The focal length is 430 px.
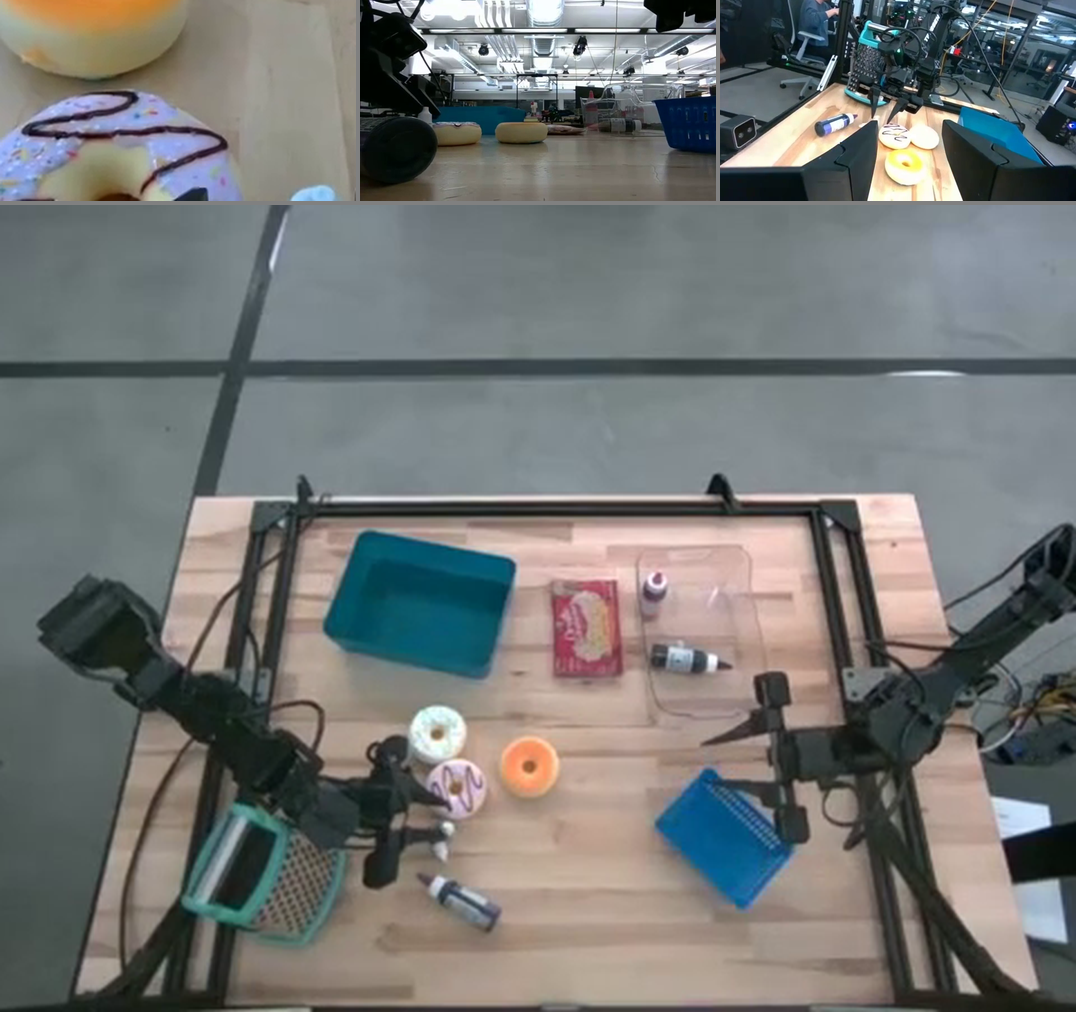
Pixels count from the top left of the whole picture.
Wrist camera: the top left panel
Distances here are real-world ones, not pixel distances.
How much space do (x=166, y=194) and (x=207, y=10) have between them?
123 millimetres

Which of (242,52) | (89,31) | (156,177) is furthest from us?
(242,52)

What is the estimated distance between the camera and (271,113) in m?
0.177

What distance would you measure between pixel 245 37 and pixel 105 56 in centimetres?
7.0

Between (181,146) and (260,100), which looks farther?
(260,100)

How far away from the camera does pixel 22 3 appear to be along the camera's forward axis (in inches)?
6.78

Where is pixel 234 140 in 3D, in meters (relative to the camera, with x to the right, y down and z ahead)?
(0.022, 0.016, 0.168)

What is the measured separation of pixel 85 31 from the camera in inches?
6.58

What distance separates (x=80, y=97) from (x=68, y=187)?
0.032 metres

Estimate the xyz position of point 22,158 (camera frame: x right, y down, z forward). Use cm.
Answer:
(-4.3, 1.7, 12.7)

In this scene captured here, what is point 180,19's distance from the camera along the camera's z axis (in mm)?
188

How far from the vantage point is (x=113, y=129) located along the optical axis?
0.442 feet

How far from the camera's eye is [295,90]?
0.187m

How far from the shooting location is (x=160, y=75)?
18.9cm

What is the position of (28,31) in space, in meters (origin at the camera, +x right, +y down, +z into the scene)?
(-0.053, -0.025, 0.169)

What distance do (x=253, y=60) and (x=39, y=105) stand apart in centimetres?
9.3

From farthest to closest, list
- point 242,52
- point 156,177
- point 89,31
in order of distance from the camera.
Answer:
1. point 242,52
2. point 89,31
3. point 156,177

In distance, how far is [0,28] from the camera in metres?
0.177

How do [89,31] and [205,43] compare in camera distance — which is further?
[205,43]

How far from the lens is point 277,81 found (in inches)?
7.45

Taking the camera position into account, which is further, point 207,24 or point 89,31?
point 207,24

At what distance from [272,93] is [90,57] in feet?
0.249

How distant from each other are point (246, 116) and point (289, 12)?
0.249 ft
